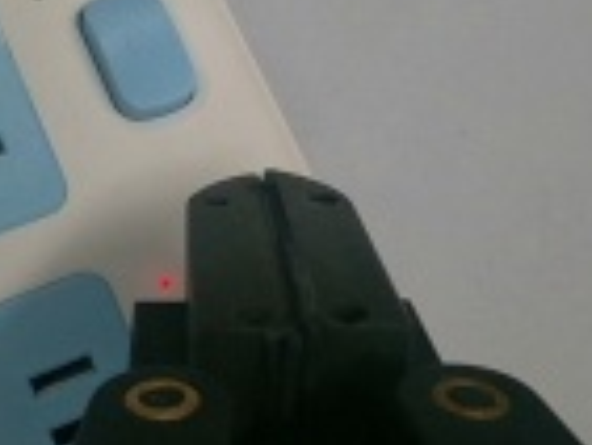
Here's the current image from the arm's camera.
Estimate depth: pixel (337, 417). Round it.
0.08 m

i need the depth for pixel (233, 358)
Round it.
0.08 m

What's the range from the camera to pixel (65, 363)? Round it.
0.11 m

